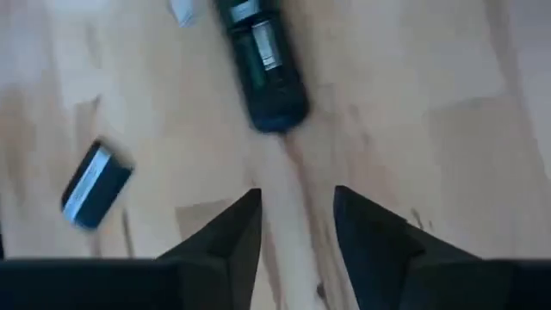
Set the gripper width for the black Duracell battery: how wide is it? 3.6 centimeters
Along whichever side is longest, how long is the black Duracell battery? 6.1 centimeters
